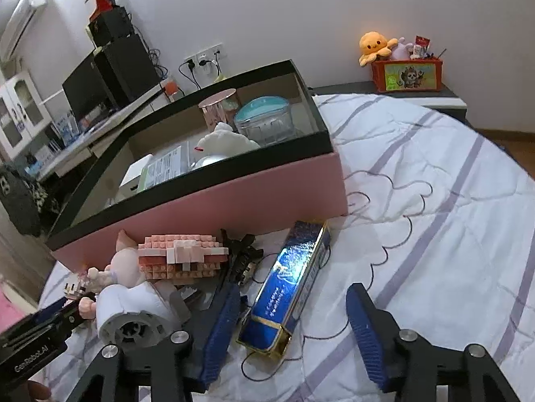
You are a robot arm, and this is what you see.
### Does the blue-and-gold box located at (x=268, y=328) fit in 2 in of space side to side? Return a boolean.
True

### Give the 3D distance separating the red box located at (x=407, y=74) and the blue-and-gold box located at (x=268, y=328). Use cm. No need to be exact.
I get 117 cm.

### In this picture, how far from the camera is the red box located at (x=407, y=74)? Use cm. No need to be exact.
About 86 cm.

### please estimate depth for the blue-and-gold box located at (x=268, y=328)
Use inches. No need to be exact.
Approximately 4 in.

